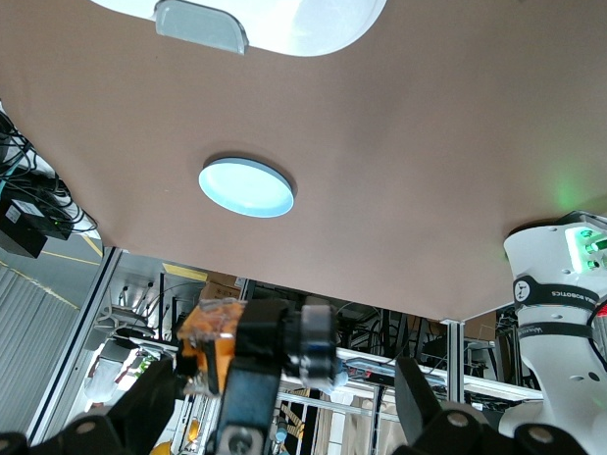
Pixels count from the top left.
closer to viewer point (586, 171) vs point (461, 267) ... point (586, 171)
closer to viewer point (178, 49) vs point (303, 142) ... point (178, 49)
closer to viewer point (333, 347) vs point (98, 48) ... point (333, 347)
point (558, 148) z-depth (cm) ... 51
